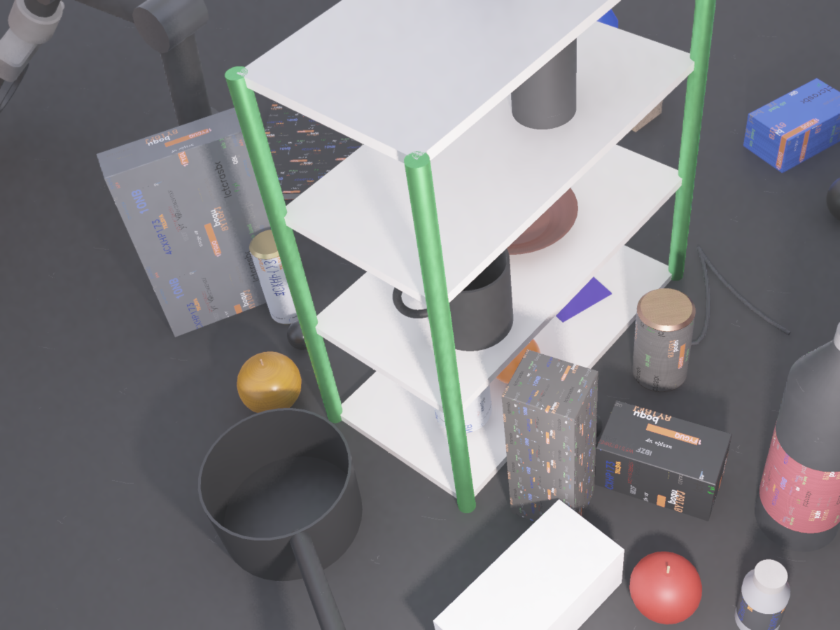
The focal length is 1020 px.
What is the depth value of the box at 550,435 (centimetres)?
Its depth is about 100.0cm.
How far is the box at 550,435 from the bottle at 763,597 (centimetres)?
That's roughly 25.3cm.
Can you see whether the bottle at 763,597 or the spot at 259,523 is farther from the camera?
My answer is the spot at 259,523.
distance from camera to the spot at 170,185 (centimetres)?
That's 122.2cm.
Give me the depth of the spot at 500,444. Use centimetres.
The depth is 120.5cm.
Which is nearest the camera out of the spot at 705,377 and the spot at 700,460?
The spot at 700,460 is closer.
